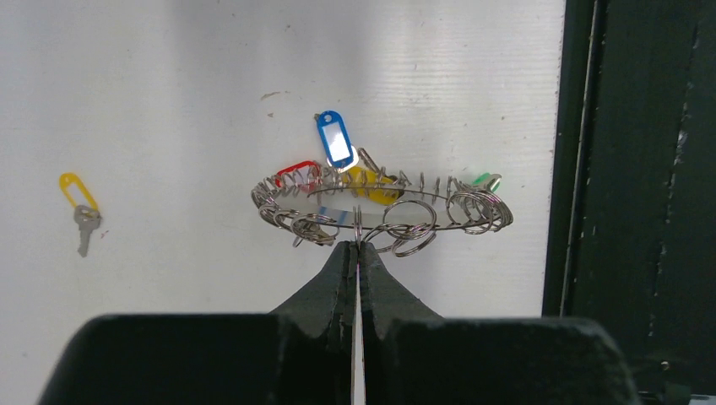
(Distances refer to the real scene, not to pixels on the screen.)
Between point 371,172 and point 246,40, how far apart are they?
152mm

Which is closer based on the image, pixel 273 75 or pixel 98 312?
pixel 273 75

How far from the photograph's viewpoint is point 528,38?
10.89 inches

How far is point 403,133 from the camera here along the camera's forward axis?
0.301 m

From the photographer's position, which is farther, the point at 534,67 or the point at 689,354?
the point at 689,354

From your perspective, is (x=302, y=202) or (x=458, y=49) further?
(x=302, y=202)

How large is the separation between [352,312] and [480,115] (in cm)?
24.7

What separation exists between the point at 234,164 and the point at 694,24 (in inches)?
14.63

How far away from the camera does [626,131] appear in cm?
28.2

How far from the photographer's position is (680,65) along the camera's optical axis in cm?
26.9

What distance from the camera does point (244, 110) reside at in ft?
1.031

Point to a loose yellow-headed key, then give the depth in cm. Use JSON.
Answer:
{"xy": [80, 211], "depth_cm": 35.0}

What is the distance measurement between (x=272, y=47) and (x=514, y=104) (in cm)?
20.1

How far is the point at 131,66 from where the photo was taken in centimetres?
31.9

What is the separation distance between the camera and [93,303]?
36.9 cm

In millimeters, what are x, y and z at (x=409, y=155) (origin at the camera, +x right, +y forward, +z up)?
(39, 304, 41)

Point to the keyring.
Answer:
(333,213)

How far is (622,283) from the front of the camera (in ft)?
0.988

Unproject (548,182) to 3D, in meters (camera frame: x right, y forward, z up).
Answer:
(0.149, 0.294, 0.018)
